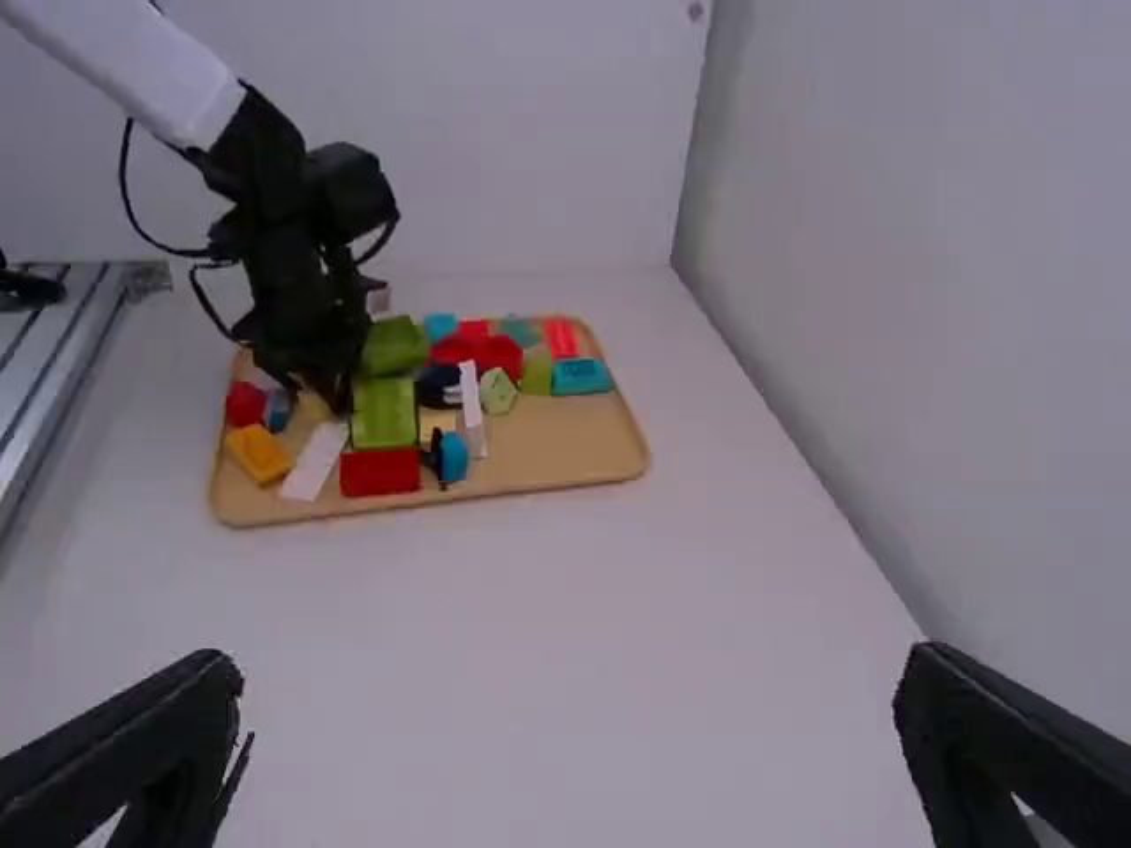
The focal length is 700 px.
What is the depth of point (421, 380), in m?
0.664
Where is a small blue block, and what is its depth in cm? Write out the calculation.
Position in the image: (575, 375)
Endpoints: (552, 377), (610, 377)
Span in pixels = 610 - 552 = 58 px
Actual span ≈ 6.0 cm
Depth = focal length × actual span / span in pixels = 700 × 6.0 / 58 = 72.4 cm
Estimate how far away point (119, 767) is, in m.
0.071
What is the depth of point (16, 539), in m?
0.523
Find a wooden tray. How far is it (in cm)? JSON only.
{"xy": [555, 442], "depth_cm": 64.9}
